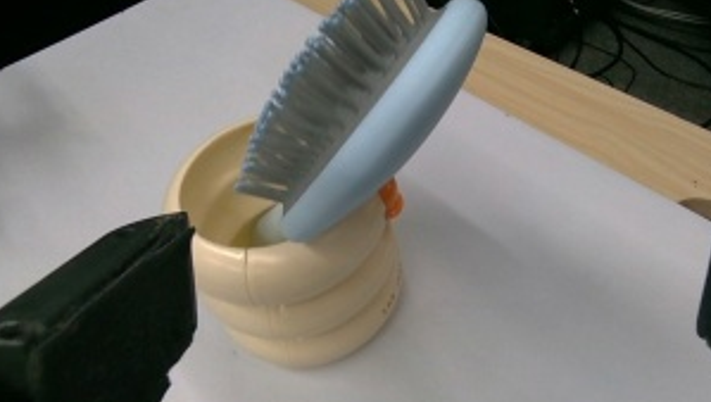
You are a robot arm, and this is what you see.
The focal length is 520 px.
What's the distance to the small orange tag at <393, 198> from the camera position? Answer in centimetres. A rough figure will do.
Approx. 23 centimetres.
Which object has the greater depth, pixel <697, 179> or the light blue hairbrush at <372, 108>?
Pixel <697, 179>.
Give me the difference in range between pixel <560, 269> and the cream ringed cup at <296, 272>, the first being farther. Answer in centimetres. A rough figure will do.
Approx. 8 centimetres.
What's the depth of pixel <640, 170> in this frame? Answer in centimetres. A rough figure will do.
Approx. 35 centimetres.
Estimate the camera's range to pixel <170, 27>. Answer in centimetres. A rough figure will do.
Approx. 52 centimetres.
In this picture, how far from the camera is pixel <357, 367>? Answer in centimetres. A rough figure will do.
Approx. 27 centimetres.
Pixel <272, 298>: less than 8.6 centimetres from camera?
Nope.
How far from the small orange tag at <393, 198> is the light blue hairbrush at <372, 108>? Answer in centimetres. A rough figure will do.
Approx. 9 centimetres.
